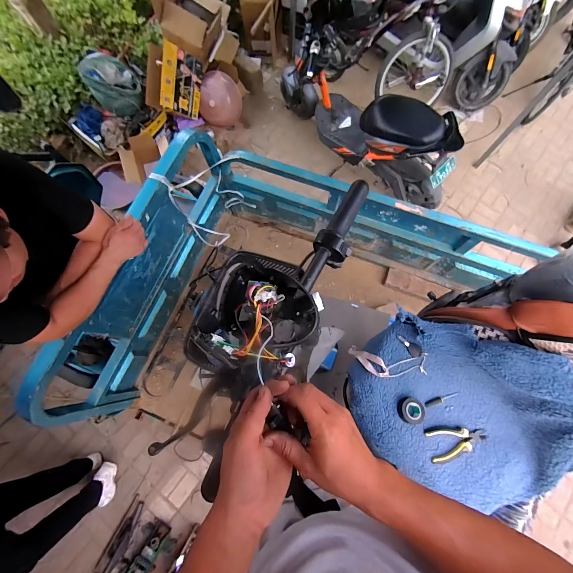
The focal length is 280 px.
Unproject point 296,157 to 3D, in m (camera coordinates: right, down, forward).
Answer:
(0.081, -1.041, 2.230)

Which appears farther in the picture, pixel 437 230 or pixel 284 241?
pixel 284 241

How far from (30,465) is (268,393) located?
6.936 ft

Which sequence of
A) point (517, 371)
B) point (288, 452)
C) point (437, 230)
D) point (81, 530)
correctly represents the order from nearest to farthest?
point (288, 452), point (517, 371), point (437, 230), point (81, 530)

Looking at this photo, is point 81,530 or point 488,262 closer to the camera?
point 488,262

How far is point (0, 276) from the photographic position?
45.0 cm

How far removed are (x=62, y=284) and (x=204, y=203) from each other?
614mm

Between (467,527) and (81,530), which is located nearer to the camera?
(467,527)

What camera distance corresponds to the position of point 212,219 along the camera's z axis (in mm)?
1333

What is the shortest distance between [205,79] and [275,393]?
8.117 ft

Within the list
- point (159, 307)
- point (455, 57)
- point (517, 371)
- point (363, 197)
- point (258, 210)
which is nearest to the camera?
point (363, 197)

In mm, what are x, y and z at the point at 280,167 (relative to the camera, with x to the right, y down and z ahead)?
(-23, -463, 1074)

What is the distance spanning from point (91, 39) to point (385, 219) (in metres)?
2.485

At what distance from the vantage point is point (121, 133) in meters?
1.985

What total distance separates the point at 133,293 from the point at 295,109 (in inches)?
76.26

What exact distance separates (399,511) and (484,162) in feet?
8.831

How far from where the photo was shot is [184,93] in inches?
76.81

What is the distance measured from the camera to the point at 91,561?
5.090 ft

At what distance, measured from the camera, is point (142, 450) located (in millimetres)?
1786

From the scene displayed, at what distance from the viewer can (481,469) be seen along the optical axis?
663 mm

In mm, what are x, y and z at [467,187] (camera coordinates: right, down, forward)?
(1398, -768, 2141)

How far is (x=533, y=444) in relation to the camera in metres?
0.643

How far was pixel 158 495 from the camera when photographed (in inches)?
64.71
